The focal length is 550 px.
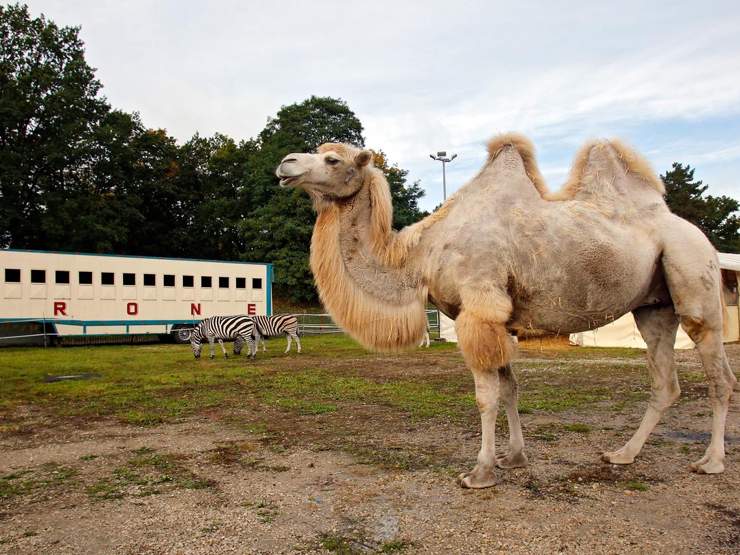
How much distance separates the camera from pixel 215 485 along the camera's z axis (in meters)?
4.57

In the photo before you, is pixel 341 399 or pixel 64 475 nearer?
pixel 64 475

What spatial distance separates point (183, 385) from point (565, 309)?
332 inches

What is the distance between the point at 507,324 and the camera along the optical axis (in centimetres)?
468

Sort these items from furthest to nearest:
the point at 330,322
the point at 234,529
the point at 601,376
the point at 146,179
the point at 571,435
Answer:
the point at 146,179
the point at 330,322
the point at 601,376
the point at 571,435
the point at 234,529

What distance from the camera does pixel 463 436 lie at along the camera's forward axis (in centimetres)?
600

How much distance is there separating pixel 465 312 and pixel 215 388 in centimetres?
744

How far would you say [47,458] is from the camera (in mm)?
5621

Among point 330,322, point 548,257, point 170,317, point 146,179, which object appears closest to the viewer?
point 548,257

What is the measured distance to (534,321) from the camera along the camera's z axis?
15.7 feet

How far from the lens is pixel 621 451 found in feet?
16.1

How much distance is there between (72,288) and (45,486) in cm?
2111

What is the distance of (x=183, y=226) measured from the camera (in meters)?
47.7

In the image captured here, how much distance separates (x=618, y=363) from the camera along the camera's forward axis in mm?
13160

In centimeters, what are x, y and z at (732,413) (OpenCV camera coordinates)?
(471, 176, 701)

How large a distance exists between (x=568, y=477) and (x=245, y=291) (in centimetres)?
2497

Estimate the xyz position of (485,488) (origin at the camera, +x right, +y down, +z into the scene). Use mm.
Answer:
(904, 1645, 4291)

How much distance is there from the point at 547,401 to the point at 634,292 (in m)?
3.75

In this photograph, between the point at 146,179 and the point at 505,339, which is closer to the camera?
the point at 505,339

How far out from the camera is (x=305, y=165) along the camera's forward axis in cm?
485

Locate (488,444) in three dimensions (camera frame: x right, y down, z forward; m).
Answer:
(0.95, 1.34, 4.40)

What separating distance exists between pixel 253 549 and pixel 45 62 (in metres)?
45.1

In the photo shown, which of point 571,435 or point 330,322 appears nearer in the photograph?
point 571,435
